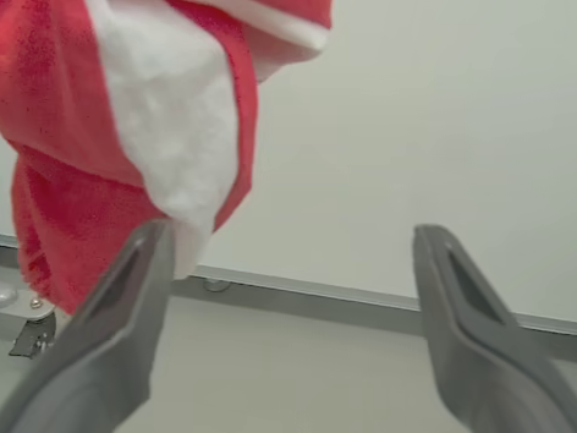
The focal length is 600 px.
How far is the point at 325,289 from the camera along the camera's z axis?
809 mm

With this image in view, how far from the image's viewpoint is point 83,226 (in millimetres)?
162

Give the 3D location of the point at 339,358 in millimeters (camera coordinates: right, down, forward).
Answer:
(69, 195, 809)

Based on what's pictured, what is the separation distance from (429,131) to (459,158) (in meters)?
0.045

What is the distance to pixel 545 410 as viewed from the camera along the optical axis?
0.070 m

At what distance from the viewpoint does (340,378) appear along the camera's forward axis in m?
0.777

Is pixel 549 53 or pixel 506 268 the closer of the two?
pixel 549 53

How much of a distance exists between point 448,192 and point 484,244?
80 millimetres

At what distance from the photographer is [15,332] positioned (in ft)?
2.726

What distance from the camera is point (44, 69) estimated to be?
0.404 feet

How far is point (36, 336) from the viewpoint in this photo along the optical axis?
77.7 cm

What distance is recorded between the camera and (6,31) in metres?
0.121

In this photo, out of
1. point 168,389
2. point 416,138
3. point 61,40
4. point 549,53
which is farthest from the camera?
point 168,389

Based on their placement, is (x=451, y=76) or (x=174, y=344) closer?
(x=451, y=76)

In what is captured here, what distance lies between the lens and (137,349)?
88 mm

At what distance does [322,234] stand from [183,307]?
0.877 ft

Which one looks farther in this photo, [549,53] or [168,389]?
[168,389]

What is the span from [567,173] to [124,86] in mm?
621

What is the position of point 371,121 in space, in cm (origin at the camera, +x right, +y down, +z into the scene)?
(9.3, -10.7, 67.7)

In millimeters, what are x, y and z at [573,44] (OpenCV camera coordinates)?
(276, -166, 586)

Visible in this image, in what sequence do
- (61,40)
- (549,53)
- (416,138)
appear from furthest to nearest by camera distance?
(416,138) > (549,53) > (61,40)

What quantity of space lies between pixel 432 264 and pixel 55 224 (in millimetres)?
109

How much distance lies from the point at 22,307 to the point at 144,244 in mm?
776
